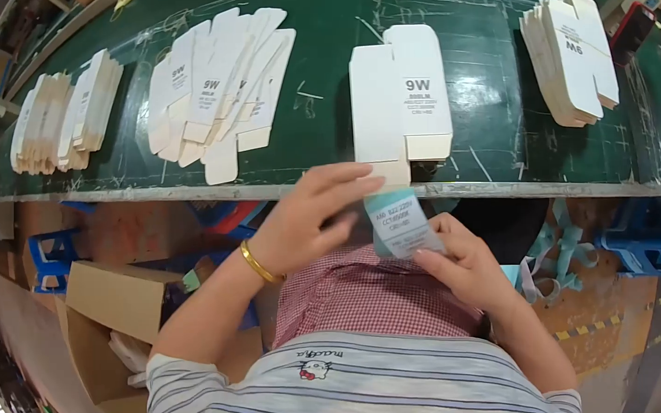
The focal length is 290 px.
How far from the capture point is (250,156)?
417 mm

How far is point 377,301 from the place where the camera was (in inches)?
12.94

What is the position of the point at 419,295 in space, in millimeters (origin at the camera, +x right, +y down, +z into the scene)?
(106, 109, 324)

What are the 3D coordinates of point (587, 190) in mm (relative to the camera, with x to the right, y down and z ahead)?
(413, -24, 323)

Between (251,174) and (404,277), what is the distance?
0.847 ft

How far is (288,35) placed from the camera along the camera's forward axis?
0.42 m

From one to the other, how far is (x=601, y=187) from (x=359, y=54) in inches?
17.83

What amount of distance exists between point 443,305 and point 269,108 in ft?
1.20

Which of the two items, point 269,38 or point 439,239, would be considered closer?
point 439,239

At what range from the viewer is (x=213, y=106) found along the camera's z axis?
0.42 metres

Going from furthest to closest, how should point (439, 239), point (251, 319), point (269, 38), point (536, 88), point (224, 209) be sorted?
1. point (251, 319)
2. point (224, 209)
3. point (269, 38)
4. point (536, 88)
5. point (439, 239)

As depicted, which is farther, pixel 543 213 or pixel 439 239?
pixel 543 213

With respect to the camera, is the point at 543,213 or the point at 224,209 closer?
the point at 543,213

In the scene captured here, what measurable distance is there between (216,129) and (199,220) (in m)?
0.36

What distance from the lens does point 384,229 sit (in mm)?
273

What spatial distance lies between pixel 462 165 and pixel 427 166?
51mm

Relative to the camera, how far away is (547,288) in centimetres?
94.4

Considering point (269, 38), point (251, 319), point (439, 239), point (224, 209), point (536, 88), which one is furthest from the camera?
point (251, 319)

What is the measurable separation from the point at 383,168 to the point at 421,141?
0.06 meters

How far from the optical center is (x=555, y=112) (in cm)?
31.2

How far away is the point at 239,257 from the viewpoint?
0.947 feet

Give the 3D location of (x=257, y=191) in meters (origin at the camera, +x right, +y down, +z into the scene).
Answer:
(-0.108, -0.022, 0.411)

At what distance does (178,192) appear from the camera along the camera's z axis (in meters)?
0.43
